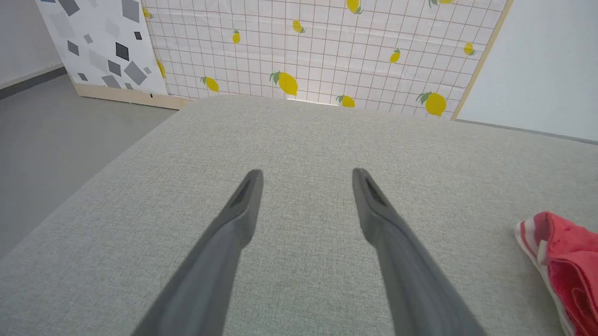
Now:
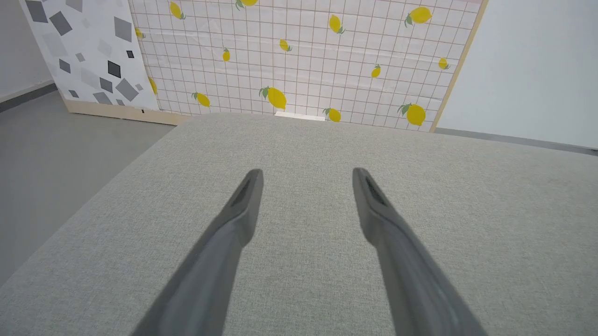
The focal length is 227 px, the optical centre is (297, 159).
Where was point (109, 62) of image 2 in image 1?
[117, 44]
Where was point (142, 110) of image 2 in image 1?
[150, 94]
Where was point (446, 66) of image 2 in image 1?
[472, 52]
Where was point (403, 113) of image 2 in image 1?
[422, 102]
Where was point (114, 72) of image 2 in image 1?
[122, 54]
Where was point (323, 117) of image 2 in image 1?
[336, 105]
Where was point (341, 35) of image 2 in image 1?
[359, 15]
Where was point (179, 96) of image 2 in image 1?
[187, 81]
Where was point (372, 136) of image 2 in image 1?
[394, 123]
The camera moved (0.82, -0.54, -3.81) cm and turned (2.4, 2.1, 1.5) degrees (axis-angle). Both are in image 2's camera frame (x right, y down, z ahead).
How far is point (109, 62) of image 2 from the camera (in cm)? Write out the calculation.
In image 1: (117, 44)
Lens distortion: too large to triangulate
Depth ≈ 98.5 cm
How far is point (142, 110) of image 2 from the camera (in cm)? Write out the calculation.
In image 1: (150, 94)
Lens distortion: small
With the camera's turn undone = (150, 94) rotated by (-2.4, -2.1, -1.5) degrees = (138, 107)
Shift in x = 138 − 142 = -4 px, too small to triangulate
Depth ≈ 111.8 cm
